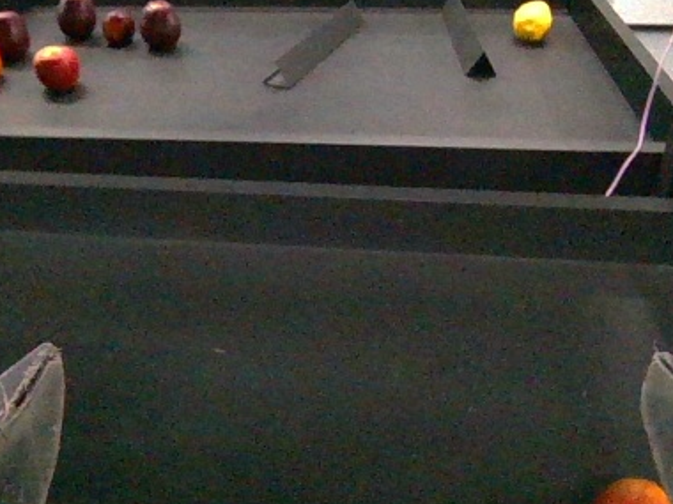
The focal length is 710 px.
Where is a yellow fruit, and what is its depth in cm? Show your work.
Pixel: (533, 20)
Edges: (533, 0), (533, 45)
Size in the image = 45 − 0 = 45 px
Physical size ≈ 8.0 cm
Depth = focal length × physical size / size in the image = 710 × 8.0 / 45 = 126.2 cm
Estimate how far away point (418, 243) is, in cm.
79.9
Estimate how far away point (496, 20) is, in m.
1.439
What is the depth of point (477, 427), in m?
0.596
